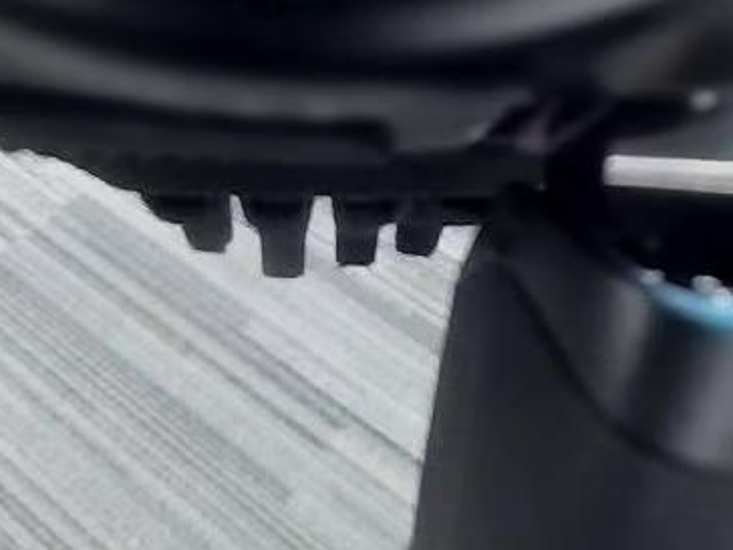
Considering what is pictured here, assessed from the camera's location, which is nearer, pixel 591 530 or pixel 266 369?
pixel 591 530

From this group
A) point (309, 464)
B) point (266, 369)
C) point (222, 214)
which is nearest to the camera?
point (222, 214)

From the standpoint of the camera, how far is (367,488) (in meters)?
0.507

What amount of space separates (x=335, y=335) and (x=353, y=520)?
0.559ft

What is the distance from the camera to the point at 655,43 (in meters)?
0.046

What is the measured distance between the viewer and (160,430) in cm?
50.7

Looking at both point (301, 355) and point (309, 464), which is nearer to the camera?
point (309, 464)

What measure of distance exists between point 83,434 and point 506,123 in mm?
532

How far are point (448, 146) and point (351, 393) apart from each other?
20.29 inches

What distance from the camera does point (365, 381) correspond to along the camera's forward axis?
56.1 centimetres

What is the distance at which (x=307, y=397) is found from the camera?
0.543 meters

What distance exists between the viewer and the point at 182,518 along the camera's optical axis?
0.472 m

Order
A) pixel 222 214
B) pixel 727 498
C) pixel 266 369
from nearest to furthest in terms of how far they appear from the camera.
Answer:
pixel 727 498 < pixel 222 214 < pixel 266 369

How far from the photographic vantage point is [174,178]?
62 mm

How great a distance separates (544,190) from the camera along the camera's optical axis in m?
0.053

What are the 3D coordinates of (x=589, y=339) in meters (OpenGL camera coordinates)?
(0.017, -0.005, -0.046)

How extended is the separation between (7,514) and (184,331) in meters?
0.200

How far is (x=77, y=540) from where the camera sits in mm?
452

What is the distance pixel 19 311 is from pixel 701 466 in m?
0.610

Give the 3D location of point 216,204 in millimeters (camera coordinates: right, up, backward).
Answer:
(-23, 10, -90)

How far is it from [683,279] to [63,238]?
0.636 metres

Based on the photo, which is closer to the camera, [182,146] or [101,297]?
[182,146]

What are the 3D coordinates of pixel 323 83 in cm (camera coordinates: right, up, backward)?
(-0.3, 1.5, -4.6)
